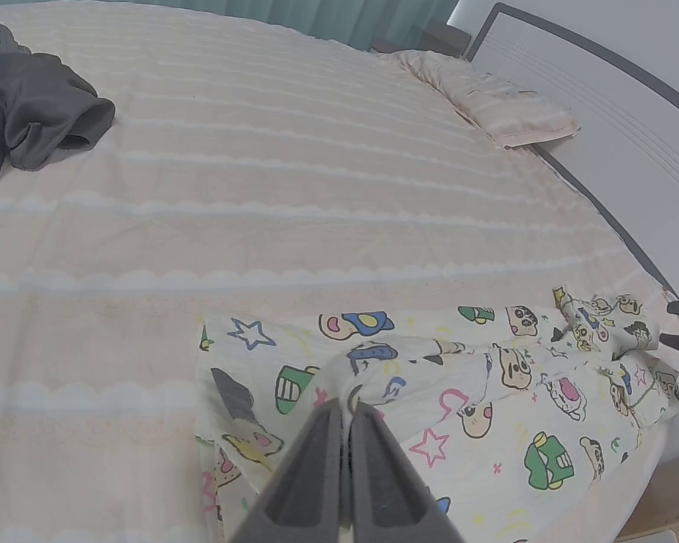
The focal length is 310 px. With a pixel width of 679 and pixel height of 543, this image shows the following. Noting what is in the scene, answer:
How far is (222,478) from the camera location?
13.4 cm

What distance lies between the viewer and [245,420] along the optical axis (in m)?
0.140

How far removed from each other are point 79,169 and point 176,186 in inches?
3.78

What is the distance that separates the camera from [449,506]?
0.502 feet

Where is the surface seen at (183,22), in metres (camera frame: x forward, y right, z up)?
(0.624, -0.432, 0.670)

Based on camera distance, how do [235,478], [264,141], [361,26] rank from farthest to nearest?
1. [361,26]
2. [264,141]
3. [235,478]

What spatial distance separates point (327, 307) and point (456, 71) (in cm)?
111.3

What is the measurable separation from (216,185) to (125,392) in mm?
194

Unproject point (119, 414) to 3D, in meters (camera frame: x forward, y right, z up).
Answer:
(0.135, -0.116, -0.078)

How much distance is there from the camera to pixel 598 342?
0.285 meters

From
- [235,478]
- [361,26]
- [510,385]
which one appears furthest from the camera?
[361,26]

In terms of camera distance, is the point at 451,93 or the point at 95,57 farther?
the point at 451,93

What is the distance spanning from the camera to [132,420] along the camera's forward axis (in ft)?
0.447

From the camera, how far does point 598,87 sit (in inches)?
28.26

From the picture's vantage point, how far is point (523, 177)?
63.1 centimetres

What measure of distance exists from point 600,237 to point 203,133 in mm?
846

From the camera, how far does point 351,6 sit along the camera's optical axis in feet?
3.736

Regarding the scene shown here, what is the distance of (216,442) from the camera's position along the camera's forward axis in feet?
0.451

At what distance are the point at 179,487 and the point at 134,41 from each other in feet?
2.410

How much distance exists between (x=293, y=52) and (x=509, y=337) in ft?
2.709

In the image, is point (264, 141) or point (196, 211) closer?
point (196, 211)

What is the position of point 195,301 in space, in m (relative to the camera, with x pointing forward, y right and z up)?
(0.193, -0.095, -0.021)

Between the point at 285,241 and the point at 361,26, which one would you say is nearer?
the point at 285,241
